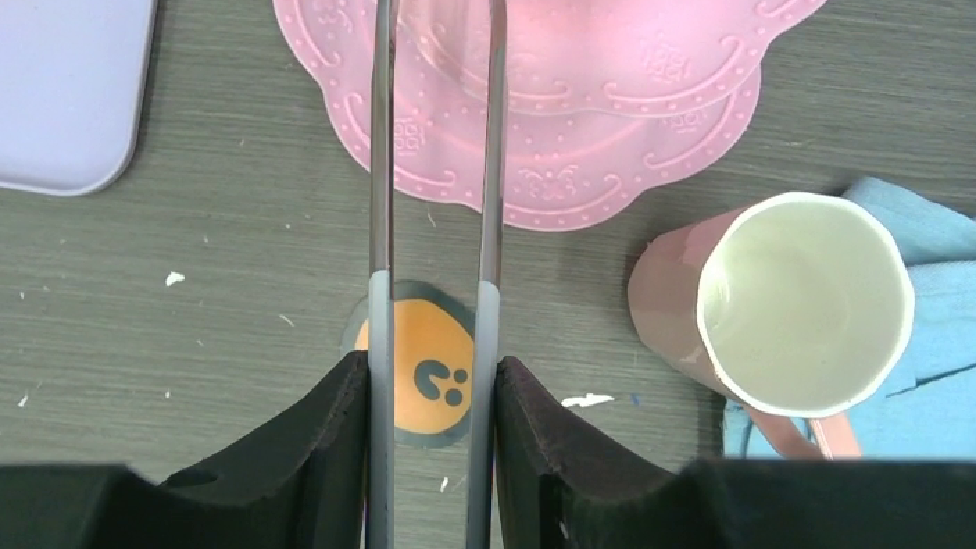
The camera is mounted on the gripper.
Figure out whether the pink three-tier stand at (528, 135) lies left or right of the hand. Return JSON.

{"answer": "right"}

how far away is the orange coaster at (424, 371) from the camera in this shot
Use mm. Return JSON.

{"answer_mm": 327}

teleop check: sideways distance from claw to the orange coaster at (424, 371)? Use mm. Return JSON. Count right as positive.

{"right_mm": -7}

how much further does the gripper need to advance to be level with the pink three-tier stand at (528, 135)
Use mm. Return JSON.

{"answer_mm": 189}

